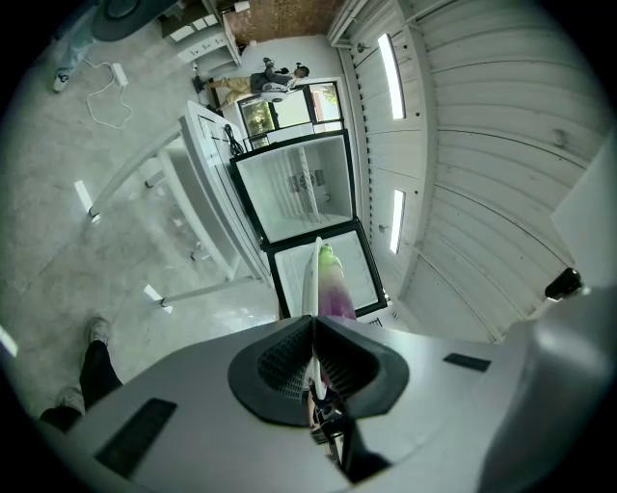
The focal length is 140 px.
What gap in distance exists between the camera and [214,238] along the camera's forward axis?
63.4 centimetres

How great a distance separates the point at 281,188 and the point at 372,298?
72.3cm

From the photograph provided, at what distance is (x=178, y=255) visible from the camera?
94.2 cm

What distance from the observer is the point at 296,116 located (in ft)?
8.64

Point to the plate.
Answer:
(311, 280)

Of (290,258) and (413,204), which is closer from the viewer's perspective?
(290,258)

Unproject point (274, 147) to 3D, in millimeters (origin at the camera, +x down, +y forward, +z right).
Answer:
(-358, 471, -133)

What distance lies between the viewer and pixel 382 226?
2863 mm

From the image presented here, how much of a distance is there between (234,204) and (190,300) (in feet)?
2.13

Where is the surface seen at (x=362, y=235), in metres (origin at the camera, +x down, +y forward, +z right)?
(-0.043, 0.654, 0.245)

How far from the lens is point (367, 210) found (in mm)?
3868

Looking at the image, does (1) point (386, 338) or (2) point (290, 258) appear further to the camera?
(2) point (290, 258)

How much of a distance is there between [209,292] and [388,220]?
346.1 cm

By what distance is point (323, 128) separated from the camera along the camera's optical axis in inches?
111.37

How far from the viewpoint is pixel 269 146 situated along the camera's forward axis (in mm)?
465

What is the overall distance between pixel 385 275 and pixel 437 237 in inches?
91.20

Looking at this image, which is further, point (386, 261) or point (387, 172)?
point (386, 261)

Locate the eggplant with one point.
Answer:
[334,288]

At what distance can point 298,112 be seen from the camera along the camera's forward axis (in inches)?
101.41
